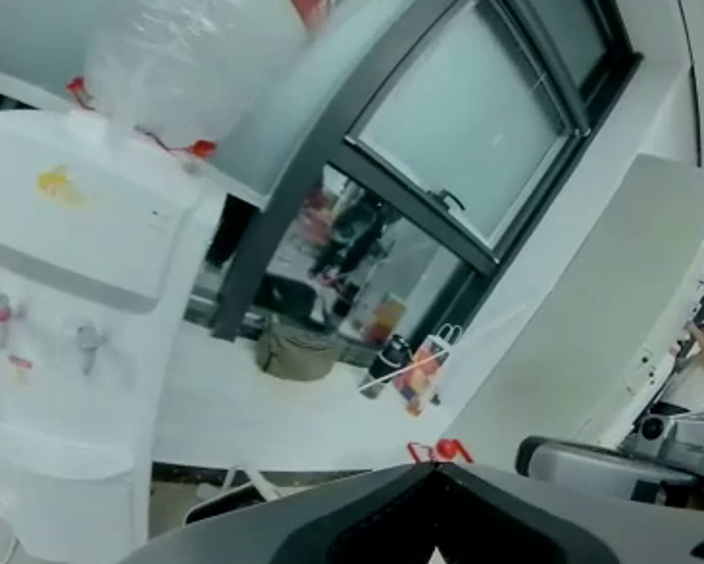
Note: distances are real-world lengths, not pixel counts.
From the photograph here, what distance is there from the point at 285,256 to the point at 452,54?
87.5 cm

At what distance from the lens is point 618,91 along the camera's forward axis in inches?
35.85

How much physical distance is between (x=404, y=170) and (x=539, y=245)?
623mm

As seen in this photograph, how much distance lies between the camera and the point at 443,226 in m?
0.959

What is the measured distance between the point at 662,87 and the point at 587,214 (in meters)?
0.848

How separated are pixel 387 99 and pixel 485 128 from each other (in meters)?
0.390

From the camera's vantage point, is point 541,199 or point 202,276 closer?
point 202,276

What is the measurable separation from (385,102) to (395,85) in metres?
0.061

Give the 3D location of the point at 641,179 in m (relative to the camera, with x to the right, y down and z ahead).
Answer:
(1.051, -0.440, 0.737)

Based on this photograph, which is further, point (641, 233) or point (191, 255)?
point (641, 233)

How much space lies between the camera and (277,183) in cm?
80.1

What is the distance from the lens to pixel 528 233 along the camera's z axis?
3.501 feet

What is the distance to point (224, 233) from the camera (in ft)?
2.943

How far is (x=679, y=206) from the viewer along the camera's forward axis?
1.939ft

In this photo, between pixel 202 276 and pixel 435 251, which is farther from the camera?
pixel 435 251

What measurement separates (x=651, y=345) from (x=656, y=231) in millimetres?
402

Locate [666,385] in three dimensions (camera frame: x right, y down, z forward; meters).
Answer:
(1.847, 0.591, 1.012)

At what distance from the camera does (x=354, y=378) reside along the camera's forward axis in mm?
1021

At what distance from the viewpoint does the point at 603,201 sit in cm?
84.8

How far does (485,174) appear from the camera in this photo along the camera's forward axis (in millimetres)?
1005

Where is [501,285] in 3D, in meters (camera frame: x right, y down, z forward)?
(0.606, 0.006, 1.088)
